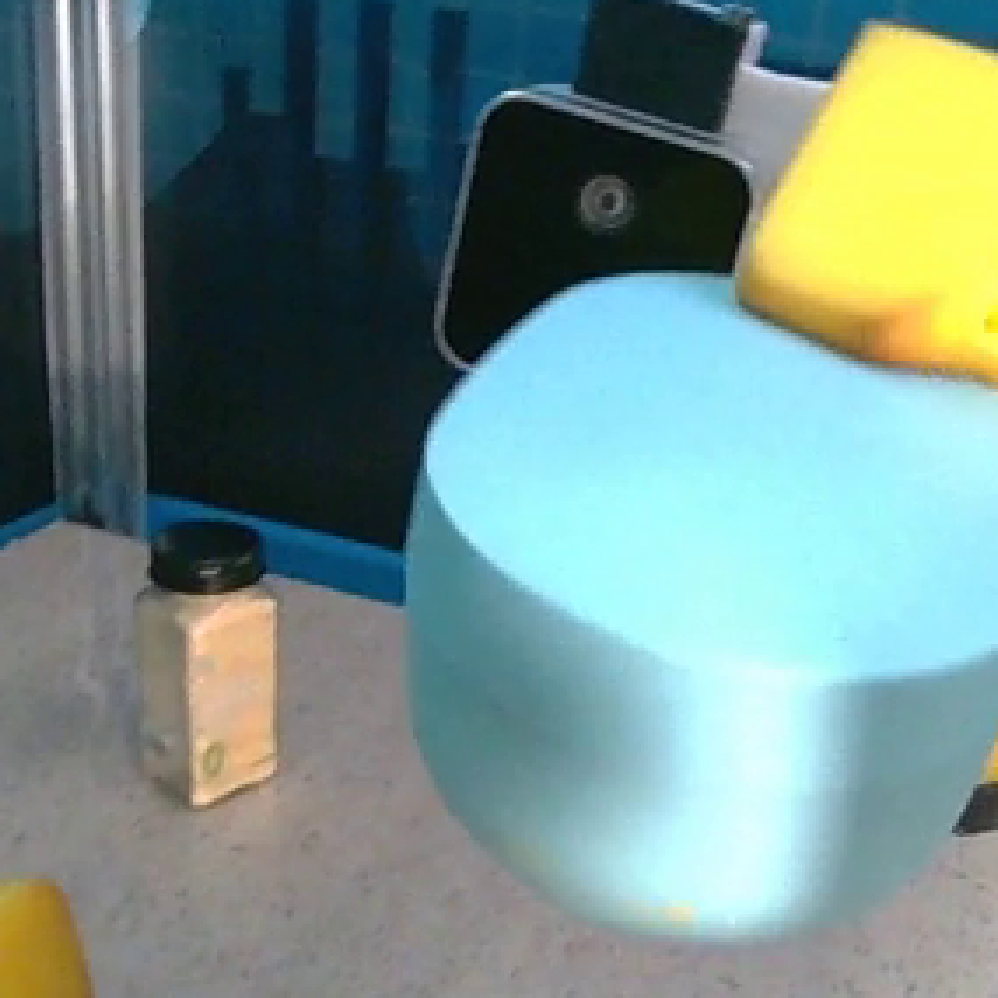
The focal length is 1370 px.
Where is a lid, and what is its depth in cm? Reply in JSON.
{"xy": [201, 558], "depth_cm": 51.0}
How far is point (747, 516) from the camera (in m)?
0.081
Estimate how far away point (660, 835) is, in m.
0.076
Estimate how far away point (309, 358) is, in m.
0.780
